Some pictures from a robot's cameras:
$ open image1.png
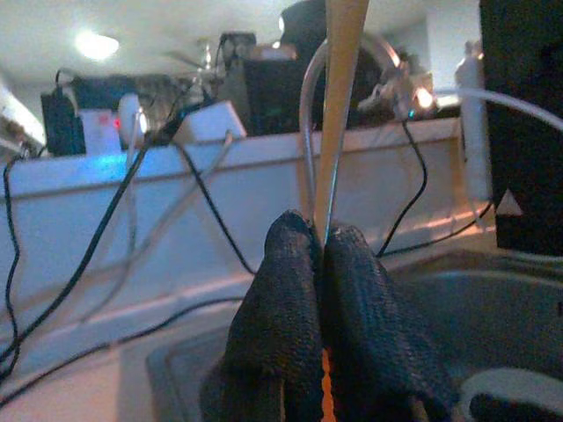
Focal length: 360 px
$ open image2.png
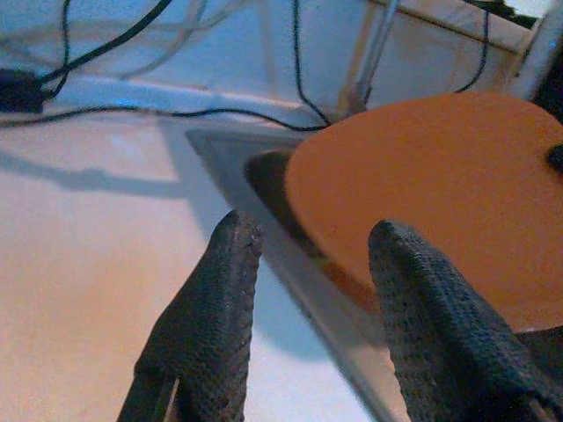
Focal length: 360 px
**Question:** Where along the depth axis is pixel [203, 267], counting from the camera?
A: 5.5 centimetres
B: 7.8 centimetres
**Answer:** B

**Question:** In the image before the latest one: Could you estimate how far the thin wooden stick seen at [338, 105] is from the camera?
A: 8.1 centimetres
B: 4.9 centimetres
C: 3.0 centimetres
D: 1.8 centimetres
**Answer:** A

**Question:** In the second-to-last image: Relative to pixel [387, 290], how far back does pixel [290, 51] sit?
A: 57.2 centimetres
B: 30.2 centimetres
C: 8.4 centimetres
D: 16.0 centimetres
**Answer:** A

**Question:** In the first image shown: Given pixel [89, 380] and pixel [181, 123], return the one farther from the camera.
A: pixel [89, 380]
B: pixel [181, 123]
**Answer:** B

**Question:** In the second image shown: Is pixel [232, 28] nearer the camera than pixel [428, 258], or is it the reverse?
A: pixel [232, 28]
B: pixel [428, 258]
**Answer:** B

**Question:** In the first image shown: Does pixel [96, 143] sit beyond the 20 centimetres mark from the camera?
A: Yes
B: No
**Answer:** A

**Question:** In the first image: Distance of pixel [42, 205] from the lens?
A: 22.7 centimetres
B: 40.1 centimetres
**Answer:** B

